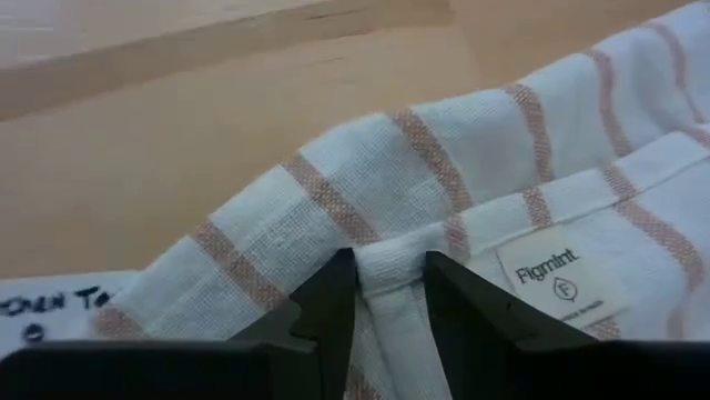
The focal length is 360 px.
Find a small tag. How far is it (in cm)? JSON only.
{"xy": [560, 285], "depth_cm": 10.6}
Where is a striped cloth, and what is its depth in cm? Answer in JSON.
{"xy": [570, 149], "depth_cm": 11.8}
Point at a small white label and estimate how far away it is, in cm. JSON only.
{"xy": [46, 303], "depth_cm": 9.8}
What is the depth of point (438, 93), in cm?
12.8
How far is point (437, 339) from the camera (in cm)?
9.3
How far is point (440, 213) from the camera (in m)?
0.106
